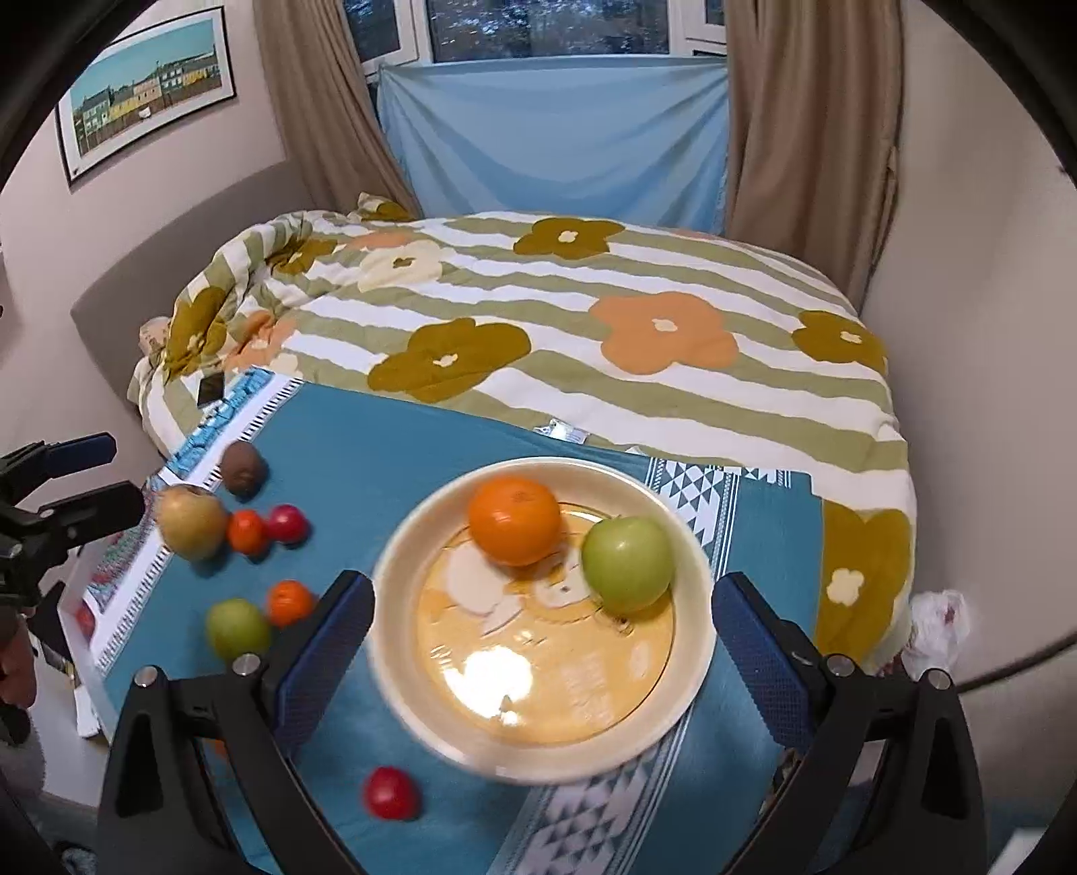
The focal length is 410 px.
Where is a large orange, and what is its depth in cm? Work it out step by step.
Location: (513, 517)
Edges: (469, 528), (560, 513)
Apparent span = sqrt((560 - 469)^2 + (528 - 513)^2) = 92 px
Actual span: about 5.3 cm
Depth = focal length * actual span / apparent span = 410 * 5.3 / 92 = 23.6 cm
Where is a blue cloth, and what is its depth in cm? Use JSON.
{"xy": [626, 138], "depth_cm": 100.1}
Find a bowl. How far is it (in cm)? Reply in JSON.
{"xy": [589, 484], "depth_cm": 26.4}
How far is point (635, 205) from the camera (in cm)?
117.6
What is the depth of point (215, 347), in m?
0.778
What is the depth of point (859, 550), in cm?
38.3
